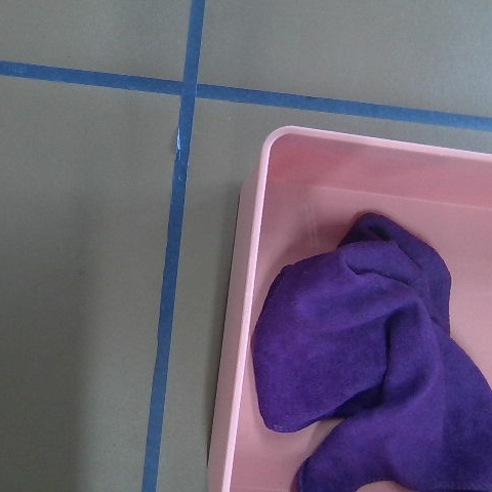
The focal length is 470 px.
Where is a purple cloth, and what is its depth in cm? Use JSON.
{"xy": [363, 339], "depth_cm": 31.8}
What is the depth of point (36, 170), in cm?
33.4
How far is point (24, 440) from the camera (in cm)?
33.1
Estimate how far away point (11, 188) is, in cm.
33.2
